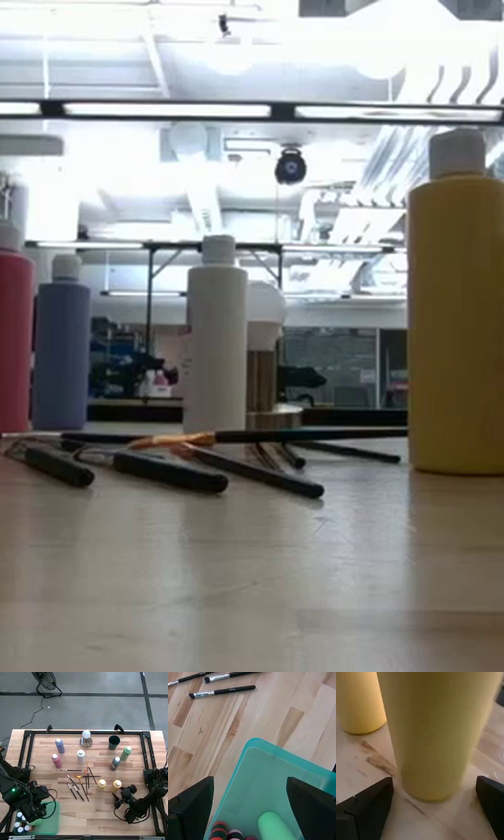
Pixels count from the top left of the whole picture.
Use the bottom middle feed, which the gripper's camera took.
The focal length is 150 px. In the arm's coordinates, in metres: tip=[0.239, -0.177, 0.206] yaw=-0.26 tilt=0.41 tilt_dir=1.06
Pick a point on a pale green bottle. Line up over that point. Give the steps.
Pale green bottle: pixel (272, 826)
Spot straight below the gripper: (230, 772)
Error right in the image ≈ 0.066 m
Error up in the image ≈ -0.088 m
Image right, in the arm's axes = (cos(yaw), sin(yaw)) = (cos(-0.26), sin(-0.26)) = (0.966, -0.257)
Image up, in the arm's axes = (-sin(yaw), cos(yaw)) = (0.257, 0.966)
Move = error right * image right + error up * image up = 0.066 * (0.966, -0.257) + (-0.088) * (0.257, 0.966) = (0.041, -0.102) m
New position = tip + move = (0.239, -0.177) + (0.041, -0.102) = (0.280, -0.279) m
Length of the move = sqrt(0.041^2 + (-0.102)^2) = 0.110 m
Lined up to begin with (within 0.02 m)? 0.110 >= 0.02, so no
